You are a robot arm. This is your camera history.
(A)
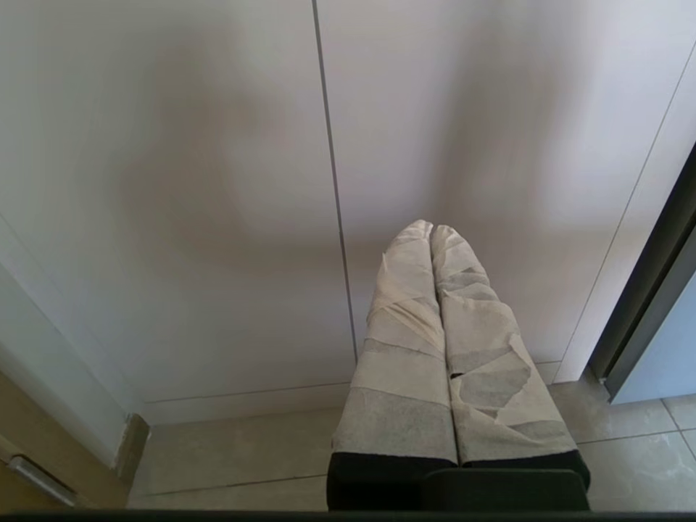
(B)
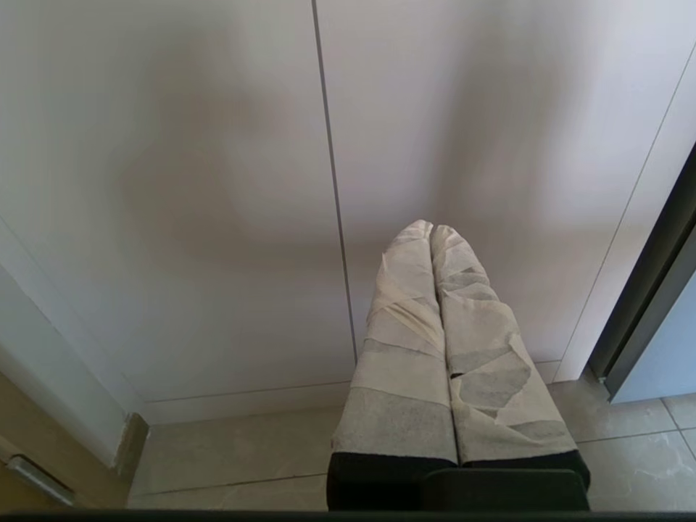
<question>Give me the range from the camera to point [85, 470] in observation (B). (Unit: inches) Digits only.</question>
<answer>33.9</answer>
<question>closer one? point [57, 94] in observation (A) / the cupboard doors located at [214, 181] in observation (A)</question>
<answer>point [57, 94] in observation (A)</answer>
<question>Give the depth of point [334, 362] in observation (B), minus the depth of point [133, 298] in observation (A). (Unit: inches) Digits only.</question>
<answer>7.2</answer>
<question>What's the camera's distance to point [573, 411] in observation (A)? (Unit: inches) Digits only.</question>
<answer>41.4</answer>
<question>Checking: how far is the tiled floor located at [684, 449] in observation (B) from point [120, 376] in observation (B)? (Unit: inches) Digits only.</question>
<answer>46.1</answer>
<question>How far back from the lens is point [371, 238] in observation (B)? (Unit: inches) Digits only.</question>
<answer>29.3</answer>
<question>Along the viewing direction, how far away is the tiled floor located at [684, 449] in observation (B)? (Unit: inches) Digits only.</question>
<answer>38.1</answer>
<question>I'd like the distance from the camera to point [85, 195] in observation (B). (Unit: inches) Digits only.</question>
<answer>25.4</answer>
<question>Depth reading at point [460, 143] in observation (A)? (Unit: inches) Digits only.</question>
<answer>24.9</answer>
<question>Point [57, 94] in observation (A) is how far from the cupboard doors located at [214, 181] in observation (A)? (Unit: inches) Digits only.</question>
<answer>7.4</answer>
